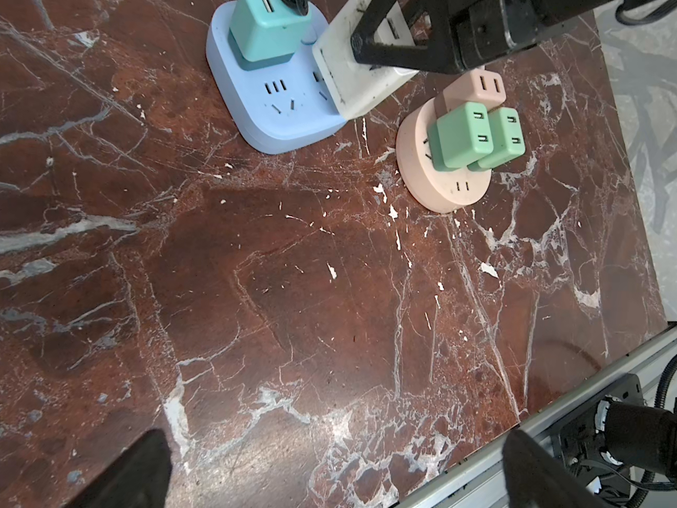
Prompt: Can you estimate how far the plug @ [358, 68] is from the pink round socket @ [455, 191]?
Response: About 15.0 centimetres.

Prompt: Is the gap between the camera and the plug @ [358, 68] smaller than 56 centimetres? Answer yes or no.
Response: Yes.

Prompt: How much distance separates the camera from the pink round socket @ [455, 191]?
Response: About 32.7 centimetres.

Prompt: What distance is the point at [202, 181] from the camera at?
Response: About 24.7 centimetres.

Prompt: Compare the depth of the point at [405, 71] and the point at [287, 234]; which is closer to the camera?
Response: The point at [405, 71].

